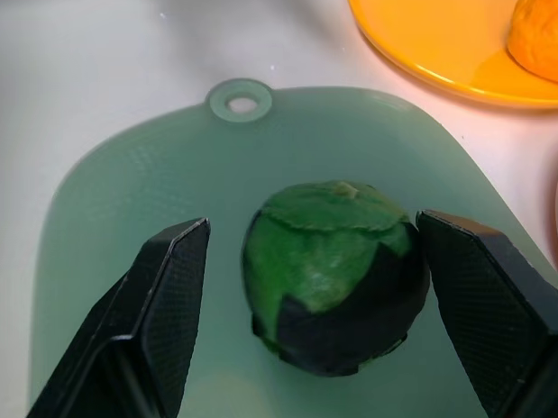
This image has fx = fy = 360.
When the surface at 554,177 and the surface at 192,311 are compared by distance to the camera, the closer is the surface at 192,311.
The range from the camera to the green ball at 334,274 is 0.080 metres.
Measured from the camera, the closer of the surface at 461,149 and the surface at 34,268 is the surface at 34,268.
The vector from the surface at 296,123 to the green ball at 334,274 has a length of 0.136 metres.
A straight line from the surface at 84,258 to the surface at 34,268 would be 0.022 metres long.
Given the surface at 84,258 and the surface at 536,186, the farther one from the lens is the surface at 536,186.
